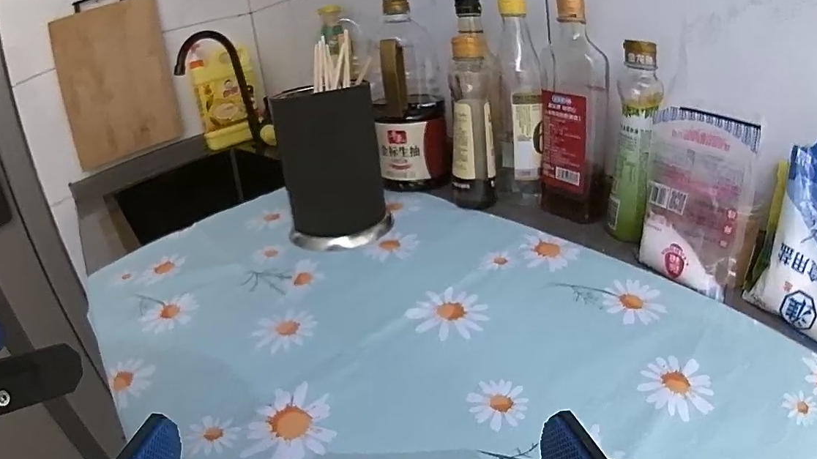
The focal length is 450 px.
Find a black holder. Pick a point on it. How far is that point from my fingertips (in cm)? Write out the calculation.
Where the fingertips would meet: at (359, 415), depth ~ 12.9 cm
Black holder: at (325, 133), depth ~ 41.8 cm
Forward = object depth - fingertip depth = 41.8 - 12.9 = 28.9 cm
Right of the fingertips ~ -3.0 cm
Down from the fingertips ~ -18.9 cm
Total distance = sqrt(forward**2 + right**2 + down**2) = sqrt(28.9**2 + (-3.0)**2 + (-18.9)**2) = 34.7 cm
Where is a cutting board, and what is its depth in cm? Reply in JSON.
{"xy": [113, 66], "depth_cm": 79.8}
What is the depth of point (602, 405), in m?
0.25
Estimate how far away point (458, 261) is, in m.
0.42
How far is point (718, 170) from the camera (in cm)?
27.5
